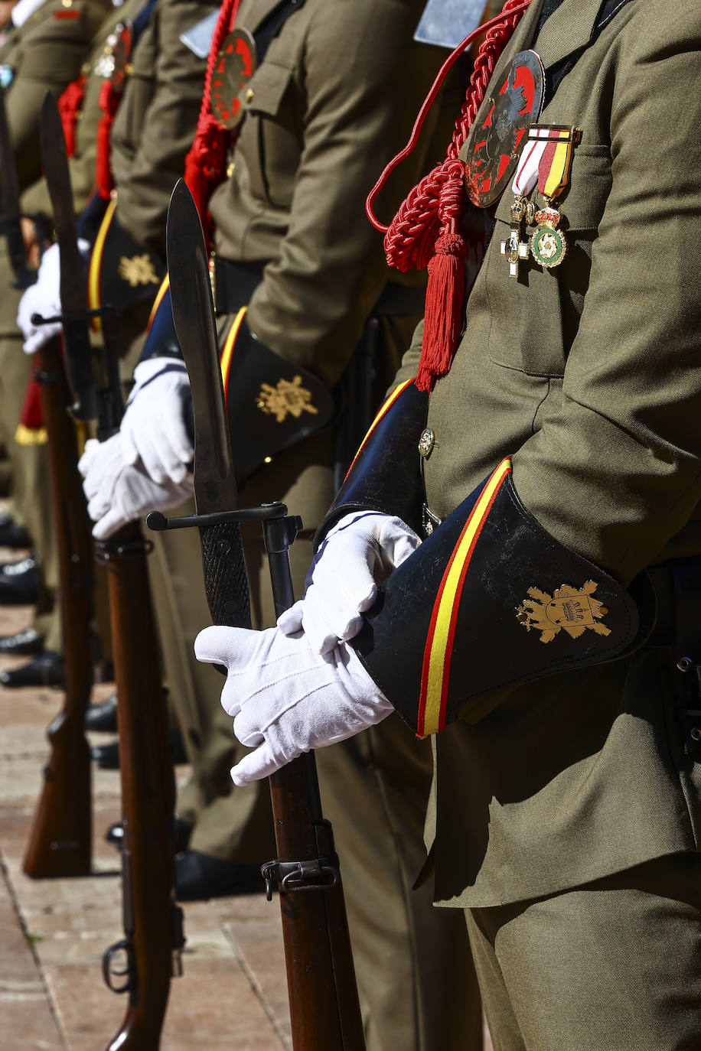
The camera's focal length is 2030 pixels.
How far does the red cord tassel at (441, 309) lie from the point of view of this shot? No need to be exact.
About 1.6 meters
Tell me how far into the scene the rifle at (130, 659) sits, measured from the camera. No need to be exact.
About 2.2 meters
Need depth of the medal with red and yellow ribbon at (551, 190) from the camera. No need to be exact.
About 1.4 meters
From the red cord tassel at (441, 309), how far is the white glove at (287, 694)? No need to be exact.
About 0.3 meters
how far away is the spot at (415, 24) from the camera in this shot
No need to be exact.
About 2.0 meters
